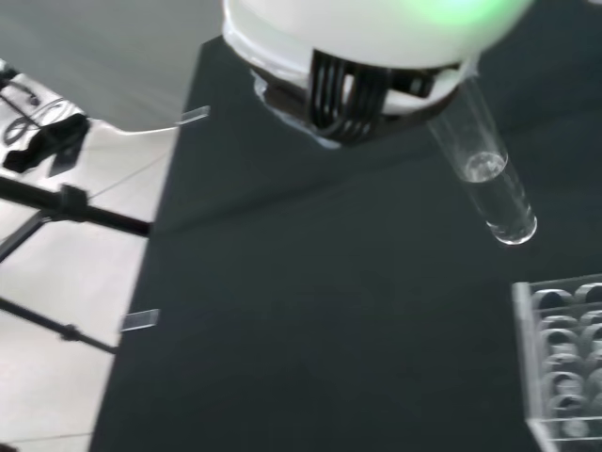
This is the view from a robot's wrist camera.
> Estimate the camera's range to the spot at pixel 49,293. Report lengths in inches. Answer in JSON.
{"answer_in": 75.7}
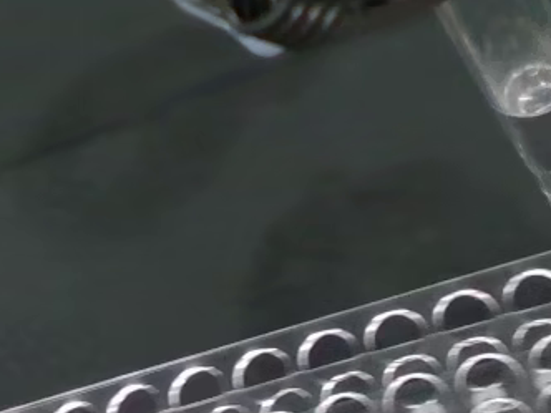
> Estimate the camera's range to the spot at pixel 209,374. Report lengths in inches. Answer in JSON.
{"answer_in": 16.7}
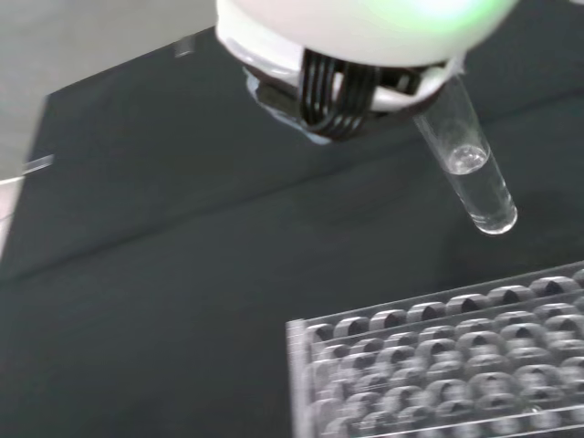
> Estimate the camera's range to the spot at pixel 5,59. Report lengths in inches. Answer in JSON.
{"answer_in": 43.8}
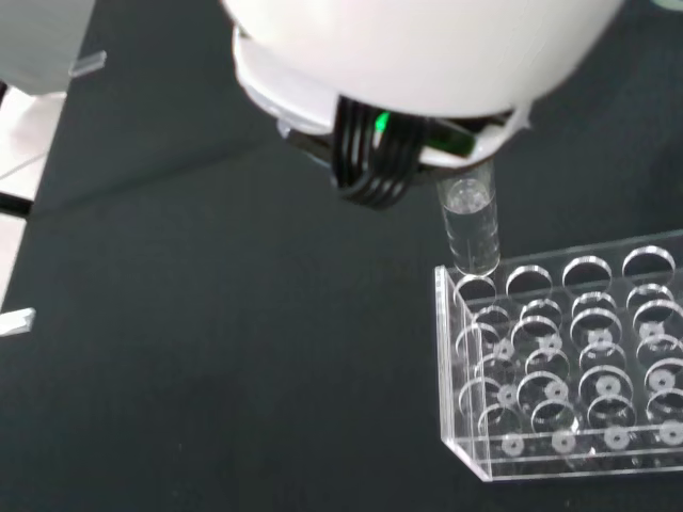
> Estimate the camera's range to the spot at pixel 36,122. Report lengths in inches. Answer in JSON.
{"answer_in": 82.8}
